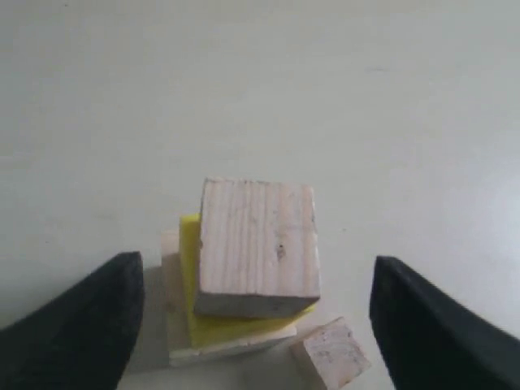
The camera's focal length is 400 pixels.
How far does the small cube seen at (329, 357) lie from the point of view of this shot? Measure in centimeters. 29.4 cm
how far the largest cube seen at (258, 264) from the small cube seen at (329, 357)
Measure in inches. 6.8 in
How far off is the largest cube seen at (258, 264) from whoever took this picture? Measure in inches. 6.3 in
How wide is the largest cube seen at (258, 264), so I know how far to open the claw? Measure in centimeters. 4.9 cm
